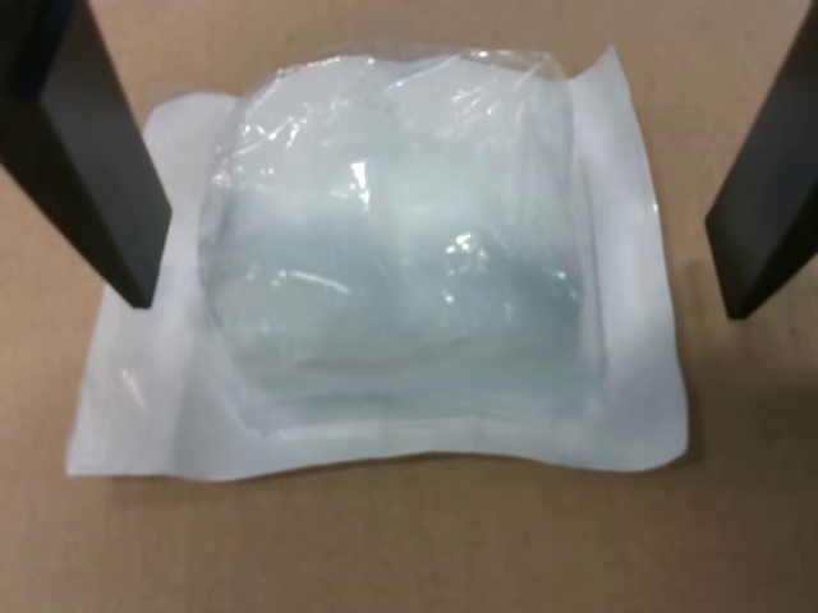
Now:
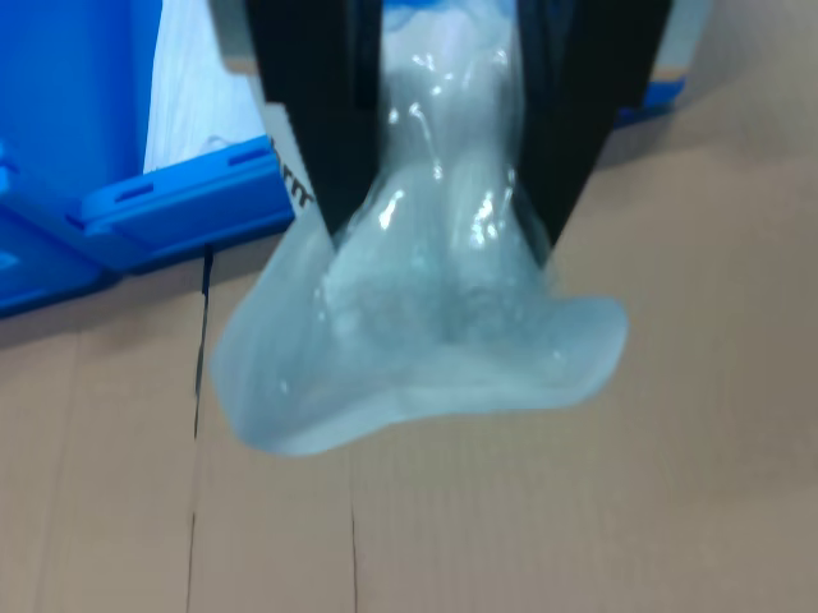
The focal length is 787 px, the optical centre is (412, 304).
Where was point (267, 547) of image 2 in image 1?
out of view
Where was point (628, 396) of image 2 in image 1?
out of view
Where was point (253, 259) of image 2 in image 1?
out of view
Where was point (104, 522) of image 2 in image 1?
out of view
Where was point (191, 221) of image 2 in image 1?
out of view
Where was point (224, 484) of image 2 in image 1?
out of view
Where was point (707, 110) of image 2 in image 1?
out of view
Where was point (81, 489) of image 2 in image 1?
out of view
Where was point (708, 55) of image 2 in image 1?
out of view
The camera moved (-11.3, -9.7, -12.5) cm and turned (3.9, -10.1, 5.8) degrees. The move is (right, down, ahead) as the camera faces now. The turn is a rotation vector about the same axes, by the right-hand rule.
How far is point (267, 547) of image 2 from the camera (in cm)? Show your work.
In image 1: out of view, so can't triangulate
Depth by eye: about 32.7 cm
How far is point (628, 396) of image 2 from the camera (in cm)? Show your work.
In image 1: out of view, so can't triangulate
Depth by eye: about 31.4 cm
